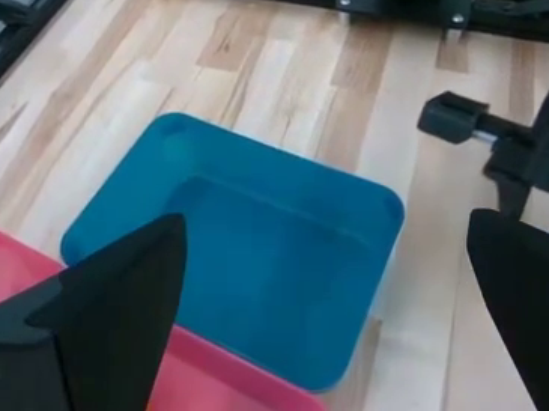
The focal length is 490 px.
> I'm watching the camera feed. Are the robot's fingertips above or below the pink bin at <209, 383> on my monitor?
Above
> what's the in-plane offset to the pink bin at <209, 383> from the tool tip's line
Left by 55 mm, down by 190 mm
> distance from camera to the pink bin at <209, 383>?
About 308 mm
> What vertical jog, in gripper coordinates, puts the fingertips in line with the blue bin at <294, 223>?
Down by 124 mm
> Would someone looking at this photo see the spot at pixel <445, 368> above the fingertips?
No
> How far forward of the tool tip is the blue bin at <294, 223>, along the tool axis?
About 230 mm
